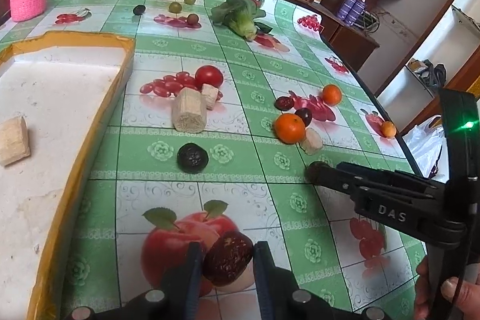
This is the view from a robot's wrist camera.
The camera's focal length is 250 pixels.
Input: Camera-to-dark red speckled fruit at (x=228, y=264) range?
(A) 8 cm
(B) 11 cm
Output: B
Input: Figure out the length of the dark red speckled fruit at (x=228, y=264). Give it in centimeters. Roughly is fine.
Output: 3 cm.
